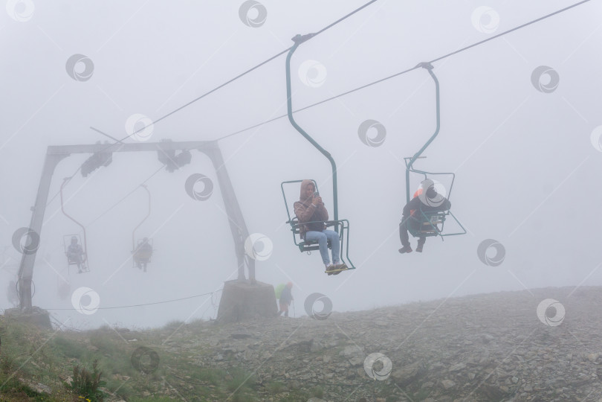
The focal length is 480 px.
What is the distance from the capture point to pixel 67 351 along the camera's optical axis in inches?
489

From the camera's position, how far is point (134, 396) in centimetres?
1034

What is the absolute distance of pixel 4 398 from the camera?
741 cm

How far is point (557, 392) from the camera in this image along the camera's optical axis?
988 cm

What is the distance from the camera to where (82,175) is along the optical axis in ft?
61.0

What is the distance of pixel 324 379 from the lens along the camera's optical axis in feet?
40.4

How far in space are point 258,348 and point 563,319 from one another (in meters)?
8.91

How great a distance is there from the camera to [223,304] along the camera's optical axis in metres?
19.3

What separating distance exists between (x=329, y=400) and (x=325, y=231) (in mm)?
4765

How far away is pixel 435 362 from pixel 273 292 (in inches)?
331

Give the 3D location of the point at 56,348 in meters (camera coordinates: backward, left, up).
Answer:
(-12.14, 6.23, -3.73)

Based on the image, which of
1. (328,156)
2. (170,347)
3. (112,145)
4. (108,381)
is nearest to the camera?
(328,156)

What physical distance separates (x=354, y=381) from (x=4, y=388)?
25.2ft

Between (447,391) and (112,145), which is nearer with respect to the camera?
(447,391)

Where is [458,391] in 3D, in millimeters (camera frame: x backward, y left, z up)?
(-10938, -3619, -4351)

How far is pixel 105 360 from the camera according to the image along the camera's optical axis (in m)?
12.2

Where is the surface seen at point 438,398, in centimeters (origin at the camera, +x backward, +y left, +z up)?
(-1089, -313, -450)

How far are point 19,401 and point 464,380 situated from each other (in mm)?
9125

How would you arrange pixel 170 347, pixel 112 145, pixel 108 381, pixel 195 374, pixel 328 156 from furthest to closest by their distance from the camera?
pixel 112 145 > pixel 170 347 > pixel 195 374 > pixel 108 381 > pixel 328 156

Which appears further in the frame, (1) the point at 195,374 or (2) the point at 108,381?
(1) the point at 195,374

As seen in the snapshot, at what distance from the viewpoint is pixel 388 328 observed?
1470 cm

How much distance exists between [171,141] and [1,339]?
9.92 meters
